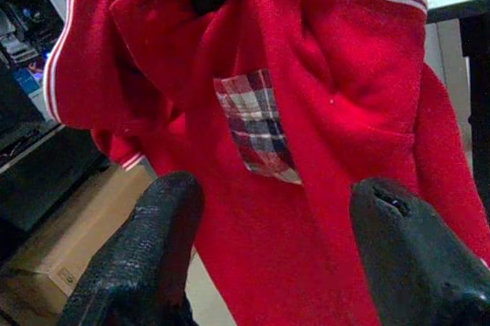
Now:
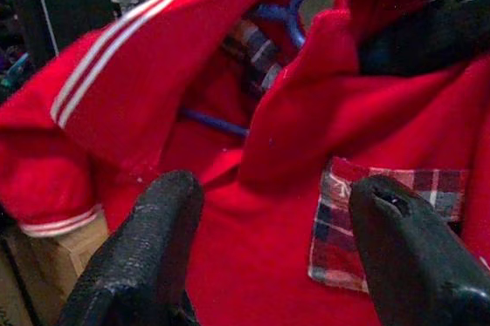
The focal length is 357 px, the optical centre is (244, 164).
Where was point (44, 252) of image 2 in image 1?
[26, 288]
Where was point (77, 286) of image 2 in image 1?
on the gripper
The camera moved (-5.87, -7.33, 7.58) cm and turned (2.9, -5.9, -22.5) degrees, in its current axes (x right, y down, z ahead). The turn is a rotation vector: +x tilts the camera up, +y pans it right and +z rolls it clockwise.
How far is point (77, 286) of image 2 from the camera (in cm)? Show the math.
In image 1: it moves with the camera, so can't triangulate
Estimated depth: about 6.2 cm
